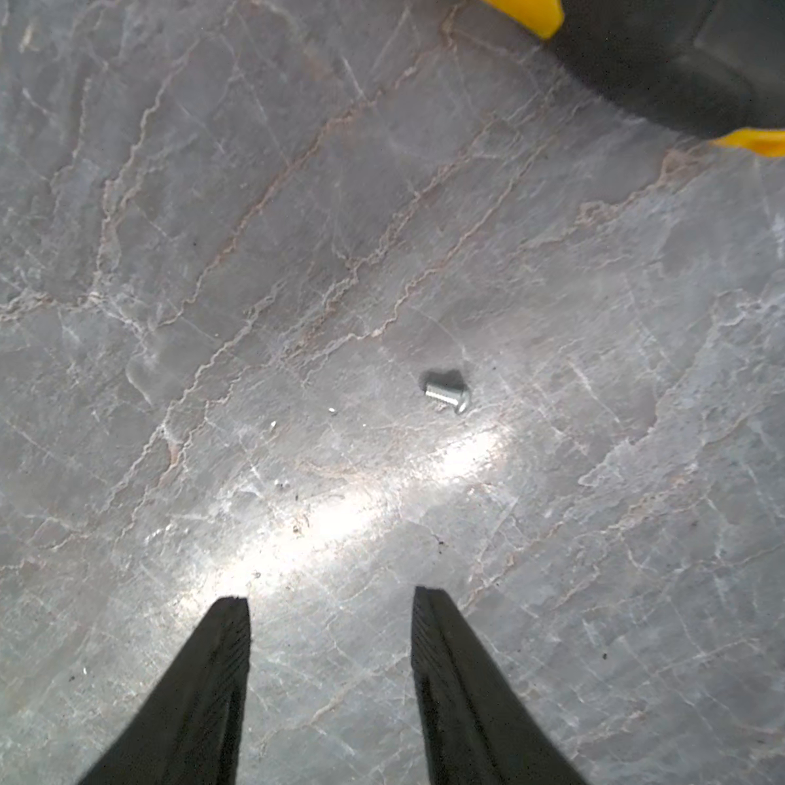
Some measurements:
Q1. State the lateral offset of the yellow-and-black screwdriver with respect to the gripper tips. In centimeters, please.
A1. 8.6 centimetres right, roughly.

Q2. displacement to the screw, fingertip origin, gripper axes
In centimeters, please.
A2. About 3.8 centimetres right, 2.2 centimetres up and 5.9 centimetres forward.

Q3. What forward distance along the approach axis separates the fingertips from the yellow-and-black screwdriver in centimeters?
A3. 4.4 centimetres ahead.

